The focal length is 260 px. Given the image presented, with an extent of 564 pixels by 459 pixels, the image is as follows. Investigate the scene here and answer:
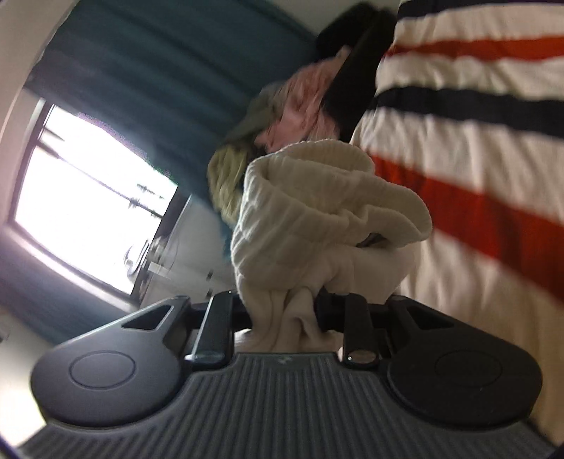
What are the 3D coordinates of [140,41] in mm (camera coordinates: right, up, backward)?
(-891, 1085, -1123)

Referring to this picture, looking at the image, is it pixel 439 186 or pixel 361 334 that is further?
pixel 439 186

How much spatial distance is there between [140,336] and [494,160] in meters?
0.422

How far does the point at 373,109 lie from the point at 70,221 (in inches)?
81.02

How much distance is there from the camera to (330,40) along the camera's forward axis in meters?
1.276

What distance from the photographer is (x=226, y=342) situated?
0.065 metres

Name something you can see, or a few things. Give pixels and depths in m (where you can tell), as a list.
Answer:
- bedspread (475, 149): 0.318 m
- bright window (88, 198)

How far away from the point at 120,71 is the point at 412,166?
1.636 metres

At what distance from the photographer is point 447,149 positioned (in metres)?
0.372

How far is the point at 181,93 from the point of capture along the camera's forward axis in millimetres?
1314

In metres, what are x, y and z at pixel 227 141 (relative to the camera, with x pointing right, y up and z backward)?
(-0.330, 0.434, -1.380)

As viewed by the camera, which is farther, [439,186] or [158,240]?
[158,240]

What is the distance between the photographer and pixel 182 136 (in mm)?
1386

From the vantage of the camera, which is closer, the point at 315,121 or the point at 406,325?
the point at 406,325

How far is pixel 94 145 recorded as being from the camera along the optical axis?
138.3 centimetres

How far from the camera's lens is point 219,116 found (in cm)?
141.7

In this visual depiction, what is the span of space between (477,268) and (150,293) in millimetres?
1921

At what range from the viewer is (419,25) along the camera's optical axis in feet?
1.648
